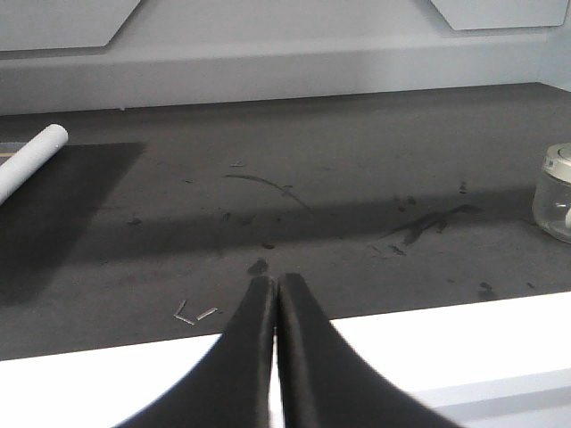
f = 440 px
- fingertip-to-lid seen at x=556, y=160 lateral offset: 27 cm right.
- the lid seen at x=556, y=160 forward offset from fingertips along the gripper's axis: 29 cm.
